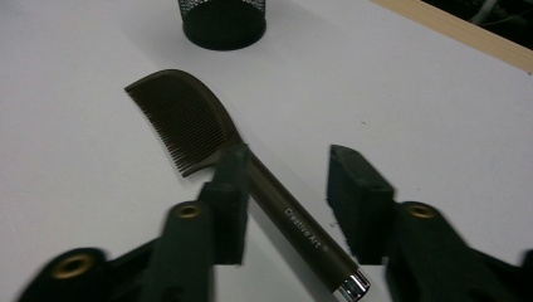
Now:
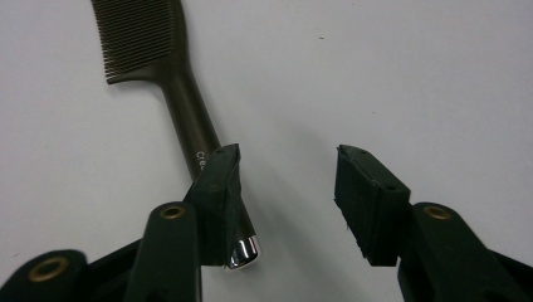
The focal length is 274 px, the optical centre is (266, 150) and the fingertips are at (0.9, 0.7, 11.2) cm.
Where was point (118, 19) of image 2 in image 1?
[176, 123]
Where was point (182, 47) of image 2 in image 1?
[234, 132]
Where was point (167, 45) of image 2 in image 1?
[222, 134]
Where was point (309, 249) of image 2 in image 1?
out of view
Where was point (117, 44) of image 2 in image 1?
[183, 142]
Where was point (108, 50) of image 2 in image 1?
[177, 149]
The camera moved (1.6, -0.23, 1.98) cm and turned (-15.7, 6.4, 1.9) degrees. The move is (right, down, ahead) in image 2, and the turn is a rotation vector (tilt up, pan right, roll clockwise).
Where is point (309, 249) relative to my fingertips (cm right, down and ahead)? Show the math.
Same point in image 1: out of view, so can't triangulate
Estimated depth ≈ 13.7 cm
Right of the camera = (x - centre x) × depth / focal length = (309 - 266) × 13.7 / 274 = 2.1 cm
Down from the camera = (y - centre y) × depth / focal length = (249 - 150) × 13.7 / 274 = 5.0 cm
Offset = (right, down, depth) - fingertips = (2.1, 5.0, 13.7) - (0.9, 0.7, 11.2) = (1.2, 4.3, 2.5) cm
Between the fingers? no
